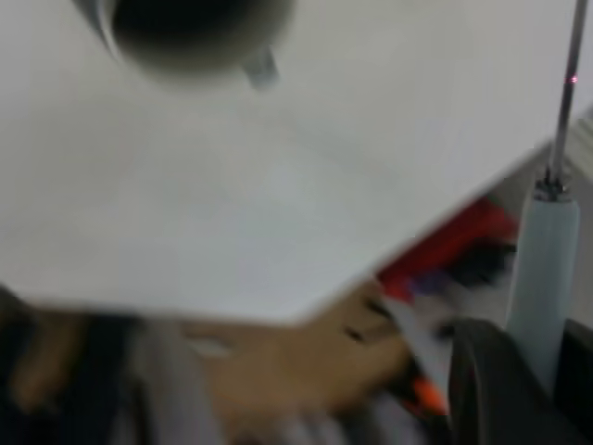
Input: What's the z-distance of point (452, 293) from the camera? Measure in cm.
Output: 138.4 cm.
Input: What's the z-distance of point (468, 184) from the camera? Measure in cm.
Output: 68.4 cm.
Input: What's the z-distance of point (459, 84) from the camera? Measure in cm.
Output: 51.2 cm.
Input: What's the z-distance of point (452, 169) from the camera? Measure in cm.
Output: 63.5 cm.
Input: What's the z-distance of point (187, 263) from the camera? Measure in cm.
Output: 57.2 cm.
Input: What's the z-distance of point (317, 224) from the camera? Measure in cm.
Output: 60.8 cm.
